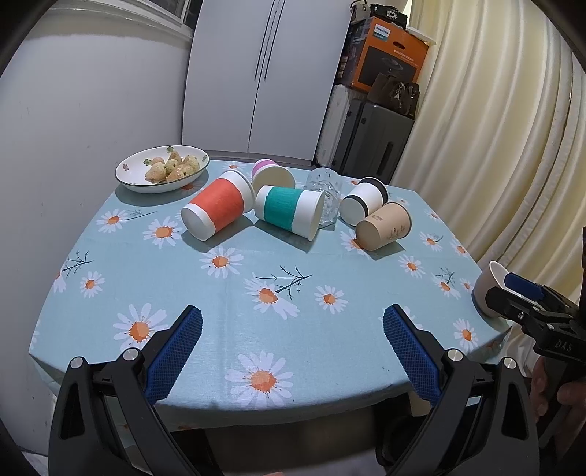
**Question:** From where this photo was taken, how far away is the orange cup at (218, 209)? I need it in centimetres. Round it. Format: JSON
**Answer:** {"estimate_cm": 28}

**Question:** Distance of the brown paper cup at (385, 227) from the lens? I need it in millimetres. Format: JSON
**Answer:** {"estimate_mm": 332}

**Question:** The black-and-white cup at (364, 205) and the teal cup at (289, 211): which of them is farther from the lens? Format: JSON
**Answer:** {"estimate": "black-and-white cup"}

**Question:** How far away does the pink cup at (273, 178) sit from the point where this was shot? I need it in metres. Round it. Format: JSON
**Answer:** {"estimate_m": 0.36}

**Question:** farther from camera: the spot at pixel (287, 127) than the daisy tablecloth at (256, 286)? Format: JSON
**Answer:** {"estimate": true}

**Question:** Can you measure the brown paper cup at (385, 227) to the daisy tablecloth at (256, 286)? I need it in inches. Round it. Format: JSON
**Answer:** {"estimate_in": 8}

